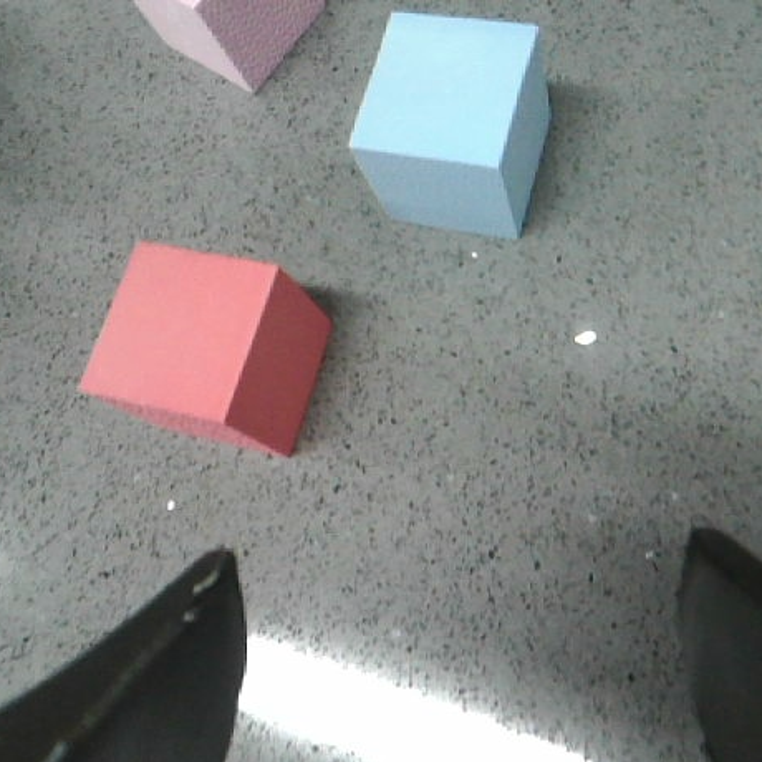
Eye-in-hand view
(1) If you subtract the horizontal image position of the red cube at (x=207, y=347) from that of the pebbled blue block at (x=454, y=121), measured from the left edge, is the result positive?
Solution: Yes
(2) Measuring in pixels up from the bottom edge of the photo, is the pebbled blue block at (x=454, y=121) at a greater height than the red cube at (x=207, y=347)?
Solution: Yes
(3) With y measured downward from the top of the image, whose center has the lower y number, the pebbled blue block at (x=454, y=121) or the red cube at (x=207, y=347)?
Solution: The pebbled blue block
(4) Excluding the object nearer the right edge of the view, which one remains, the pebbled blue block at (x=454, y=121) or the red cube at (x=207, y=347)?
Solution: The red cube
